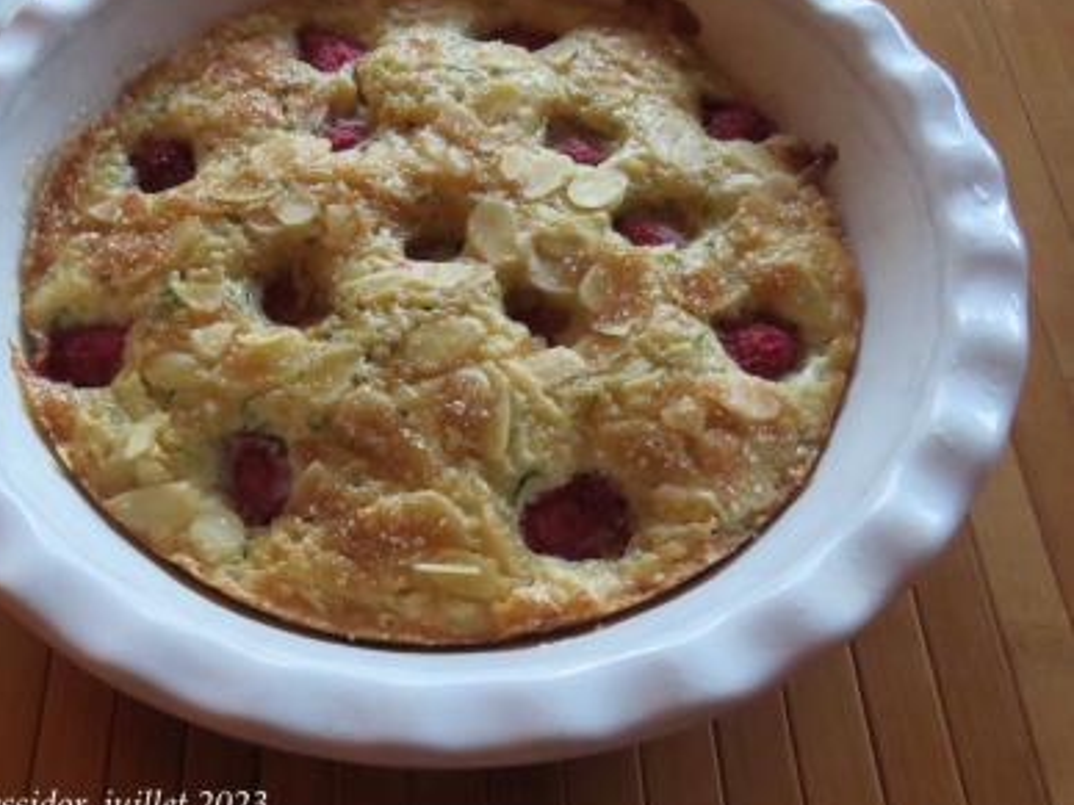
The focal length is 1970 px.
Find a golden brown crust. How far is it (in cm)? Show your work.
Pixel: (441, 330)
Endpoints: (26, 305), (856, 313)
Size in pixels = √((856 − 26)² + (313 − 305)²) = 830 px
True size ≈ 19.9 cm
Depth = focal length × true size ÷ size in pixels = 1970 × 19.9 ÷ 830 = 47.2 cm
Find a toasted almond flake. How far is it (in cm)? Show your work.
Pixel: (159, 510)
Endpoints: (112, 513), (203, 502)
Size in pixels = √((203 − 112)² + (513 − 502)²) = 92 px
True size ≈ 2.1 cm
Depth = focal length × true size ÷ size in pixels = 1970 × 2.1 ÷ 92 = 45.0 cm
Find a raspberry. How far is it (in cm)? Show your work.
Pixel: (577, 521)
Endpoints: (521, 526), (626, 515)
Size in pixels = √((626 − 521)² + (526 − 515)²) = 106 px
True size ≈ 2.4 cm
Depth = focal length × true size ÷ size in pixels = 1970 × 2.4 ÷ 106 = 44.6 cm
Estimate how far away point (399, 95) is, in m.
0.51
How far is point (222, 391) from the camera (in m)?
0.46
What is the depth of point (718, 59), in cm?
52.9
